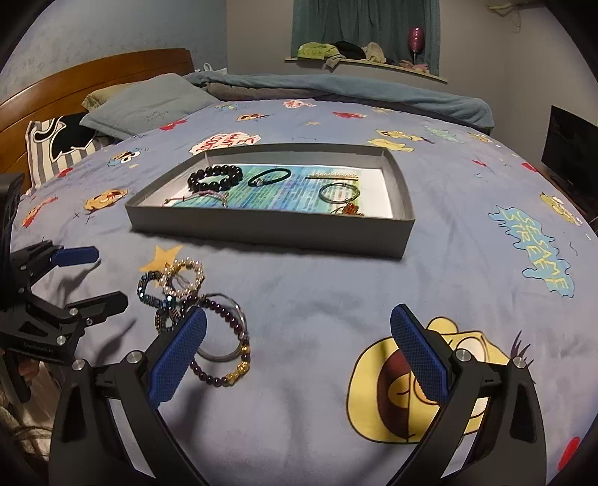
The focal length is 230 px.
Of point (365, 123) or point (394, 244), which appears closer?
point (394, 244)

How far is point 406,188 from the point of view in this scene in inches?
7.23

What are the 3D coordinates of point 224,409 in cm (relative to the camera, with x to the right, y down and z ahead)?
(-4.2, 9.6, 10.5)

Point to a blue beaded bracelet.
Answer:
[161, 299]

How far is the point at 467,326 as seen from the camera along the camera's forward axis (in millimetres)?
115

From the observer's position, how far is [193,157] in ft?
1.072

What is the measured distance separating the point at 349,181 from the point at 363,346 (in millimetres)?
210

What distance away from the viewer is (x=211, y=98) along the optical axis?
1.054 meters

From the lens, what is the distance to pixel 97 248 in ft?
0.661

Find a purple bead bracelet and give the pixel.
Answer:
(203, 376)

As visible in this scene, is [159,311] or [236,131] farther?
[236,131]

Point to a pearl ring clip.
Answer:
(185,277)

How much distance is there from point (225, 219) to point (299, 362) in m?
0.122

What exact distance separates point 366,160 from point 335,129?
28.4 centimetres

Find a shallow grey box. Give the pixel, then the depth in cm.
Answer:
(262, 232), 18.1 cm

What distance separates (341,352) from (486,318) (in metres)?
0.111

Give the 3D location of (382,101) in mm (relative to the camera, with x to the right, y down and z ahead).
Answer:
(433, -718, 932)

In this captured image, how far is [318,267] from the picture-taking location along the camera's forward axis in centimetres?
16.6

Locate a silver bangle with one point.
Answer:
[221,358]

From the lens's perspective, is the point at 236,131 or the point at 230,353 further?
the point at 236,131

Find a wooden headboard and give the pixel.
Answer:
(93,75)

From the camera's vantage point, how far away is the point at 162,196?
27.2cm

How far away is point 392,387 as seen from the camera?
10.3 cm
